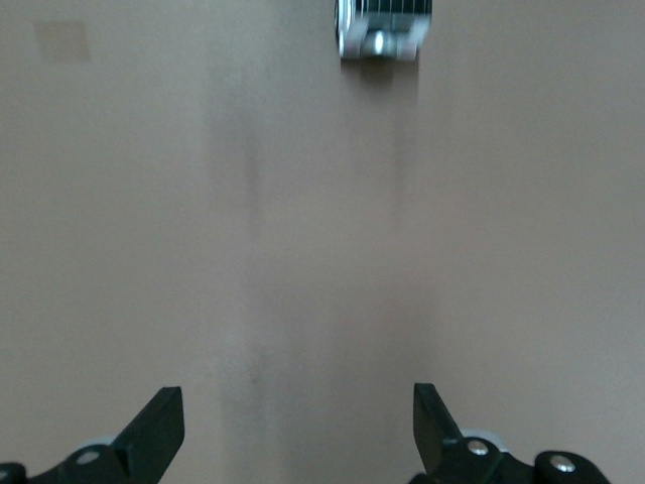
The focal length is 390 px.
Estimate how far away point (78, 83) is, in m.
0.24
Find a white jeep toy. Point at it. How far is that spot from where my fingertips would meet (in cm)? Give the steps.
Where the fingertips would meet: at (301, 394), depth ≈ 16.4 cm
White jeep toy: at (381, 31), depth ≈ 22.3 cm
Forward = object depth - fingertip depth = 22.3 - 16.4 = 5.9 cm
Right of the fingertips ≈ 4.2 cm
Down from the fingertips ≈ -18.5 cm
Straight-line distance = √(forward² + right² + down²) = √(5.9² + 4.2² + (-18.5)²) = 19.9 cm
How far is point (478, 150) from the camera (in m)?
0.27
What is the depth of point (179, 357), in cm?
27.4
